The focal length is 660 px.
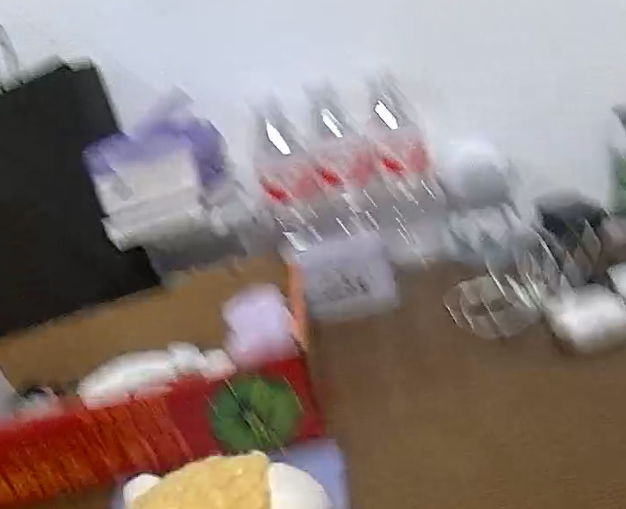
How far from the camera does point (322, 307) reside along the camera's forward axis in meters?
0.640

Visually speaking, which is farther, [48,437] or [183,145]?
[183,145]

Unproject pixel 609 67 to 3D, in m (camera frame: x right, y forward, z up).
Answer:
(0.350, 0.708, 0.239)

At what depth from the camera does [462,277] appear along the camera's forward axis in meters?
0.660

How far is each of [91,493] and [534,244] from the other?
53.2 centimetres

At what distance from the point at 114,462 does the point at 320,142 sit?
1.421ft

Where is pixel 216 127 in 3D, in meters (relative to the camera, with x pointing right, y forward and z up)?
(-0.104, 0.730, 0.146)

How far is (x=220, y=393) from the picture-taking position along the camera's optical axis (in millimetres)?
386

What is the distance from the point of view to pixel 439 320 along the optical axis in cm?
56.2

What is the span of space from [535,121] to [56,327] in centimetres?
56.7

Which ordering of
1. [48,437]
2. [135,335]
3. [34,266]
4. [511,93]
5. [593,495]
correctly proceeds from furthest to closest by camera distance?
[511,93]
[34,266]
[135,335]
[48,437]
[593,495]

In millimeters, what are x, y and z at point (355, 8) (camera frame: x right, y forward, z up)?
(52, 699, 277)

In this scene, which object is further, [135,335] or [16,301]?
[16,301]

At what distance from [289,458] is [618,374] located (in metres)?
0.224

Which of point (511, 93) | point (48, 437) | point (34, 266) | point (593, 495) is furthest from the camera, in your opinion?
point (511, 93)

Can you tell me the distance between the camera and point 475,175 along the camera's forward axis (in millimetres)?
679

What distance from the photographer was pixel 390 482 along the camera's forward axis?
0.346 metres

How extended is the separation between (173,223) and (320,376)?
0.206 m

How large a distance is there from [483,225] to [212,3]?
14.93 inches

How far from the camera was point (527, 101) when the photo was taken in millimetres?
721

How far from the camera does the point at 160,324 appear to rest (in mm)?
605

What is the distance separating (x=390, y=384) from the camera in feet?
1.518

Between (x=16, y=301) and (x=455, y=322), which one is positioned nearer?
(x=455, y=322)
